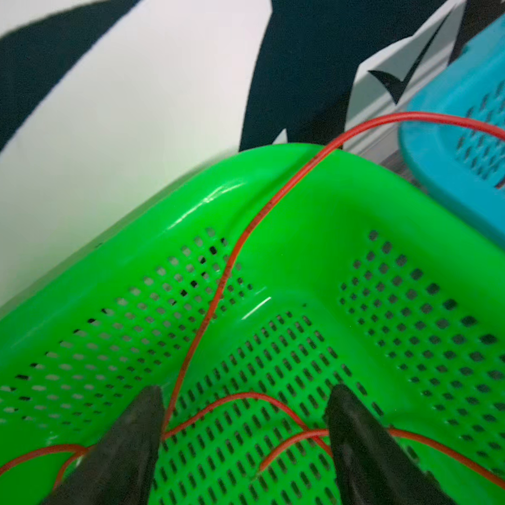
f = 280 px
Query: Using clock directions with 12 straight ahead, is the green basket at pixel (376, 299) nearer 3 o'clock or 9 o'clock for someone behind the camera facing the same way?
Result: 3 o'clock
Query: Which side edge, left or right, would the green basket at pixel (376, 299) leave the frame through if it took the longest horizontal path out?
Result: left
